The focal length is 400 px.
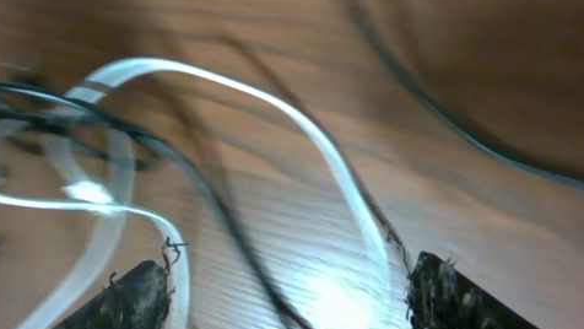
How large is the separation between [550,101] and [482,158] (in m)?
0.030

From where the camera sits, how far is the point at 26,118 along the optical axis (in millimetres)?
259

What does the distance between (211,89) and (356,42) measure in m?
0.076

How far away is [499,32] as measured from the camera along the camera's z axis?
5.85 inches

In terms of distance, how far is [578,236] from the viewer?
5.61 inches

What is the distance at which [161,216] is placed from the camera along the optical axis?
0.216m

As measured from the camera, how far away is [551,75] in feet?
0.469

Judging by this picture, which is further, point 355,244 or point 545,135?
point 355,244

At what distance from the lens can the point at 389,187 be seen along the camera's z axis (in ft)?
0.549

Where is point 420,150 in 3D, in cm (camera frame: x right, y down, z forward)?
(5.1, -0.6, 16.2)

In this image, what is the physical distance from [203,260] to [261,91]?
0.303ft

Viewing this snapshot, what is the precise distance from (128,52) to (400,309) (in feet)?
0.633

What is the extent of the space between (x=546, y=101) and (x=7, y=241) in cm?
32.7

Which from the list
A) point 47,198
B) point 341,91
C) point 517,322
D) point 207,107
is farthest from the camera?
point 47,198

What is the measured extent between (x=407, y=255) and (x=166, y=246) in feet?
0.416

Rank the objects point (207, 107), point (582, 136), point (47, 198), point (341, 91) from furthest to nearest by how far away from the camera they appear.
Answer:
point (47, 198) > point (207, 107) > point (341, 91) > point (582, 136)

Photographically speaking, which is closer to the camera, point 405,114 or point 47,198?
point 405,114

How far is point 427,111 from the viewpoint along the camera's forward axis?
160 mm

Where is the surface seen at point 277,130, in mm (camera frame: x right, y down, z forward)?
(-7, -16, 186)

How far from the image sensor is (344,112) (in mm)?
173

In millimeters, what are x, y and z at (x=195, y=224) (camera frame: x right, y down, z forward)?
(-50, 31, 207)

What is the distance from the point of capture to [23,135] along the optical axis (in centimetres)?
26.1

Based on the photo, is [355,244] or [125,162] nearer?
[355,244]
